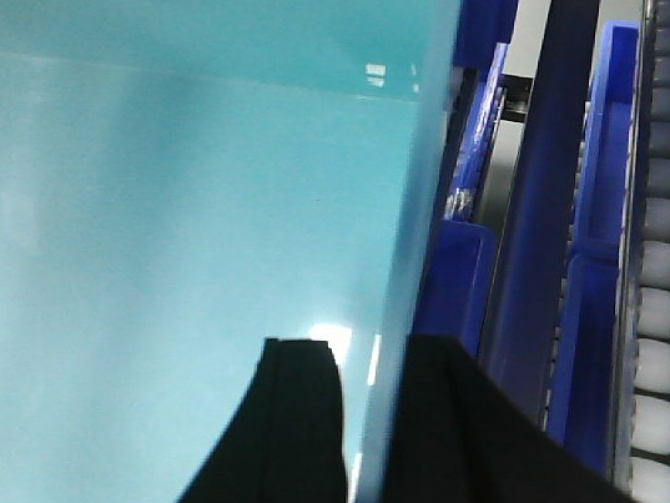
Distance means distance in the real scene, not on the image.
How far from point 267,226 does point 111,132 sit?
74mm

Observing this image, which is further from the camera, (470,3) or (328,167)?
(470,3)

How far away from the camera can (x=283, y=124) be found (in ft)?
0.757

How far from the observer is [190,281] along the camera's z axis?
0.210 metres

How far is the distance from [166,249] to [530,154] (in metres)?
0.295

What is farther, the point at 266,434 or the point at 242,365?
the point at 242,365

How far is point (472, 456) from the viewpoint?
8.3cm

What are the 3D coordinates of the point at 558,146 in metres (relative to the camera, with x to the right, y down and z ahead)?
(0.155, -0.073, 0.421)

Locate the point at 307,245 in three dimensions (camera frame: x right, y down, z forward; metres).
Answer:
(-0.009, -0.002, 0.211)

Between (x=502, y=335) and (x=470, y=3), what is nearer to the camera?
(x=502, y=335)

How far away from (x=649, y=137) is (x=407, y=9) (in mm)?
329

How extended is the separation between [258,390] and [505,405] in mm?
38

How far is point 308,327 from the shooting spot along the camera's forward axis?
21.9 centimetres

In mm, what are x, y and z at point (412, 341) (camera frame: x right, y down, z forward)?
(14, 16, 110)

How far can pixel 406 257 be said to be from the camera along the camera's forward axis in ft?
0.380

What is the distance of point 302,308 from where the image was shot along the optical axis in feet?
0.705

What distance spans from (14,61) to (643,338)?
15.35 inches

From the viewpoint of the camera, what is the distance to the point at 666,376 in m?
0.389

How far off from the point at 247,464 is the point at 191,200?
147mm

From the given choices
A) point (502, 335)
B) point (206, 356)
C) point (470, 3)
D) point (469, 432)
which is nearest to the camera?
point (469, 432)

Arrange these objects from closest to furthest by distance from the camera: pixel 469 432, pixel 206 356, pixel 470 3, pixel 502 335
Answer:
pixel 469 432 < pixel 206 356 < pixel 502 335 < pixel 470 3

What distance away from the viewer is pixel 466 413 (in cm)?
9.0

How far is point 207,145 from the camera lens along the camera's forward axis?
8.86 inches
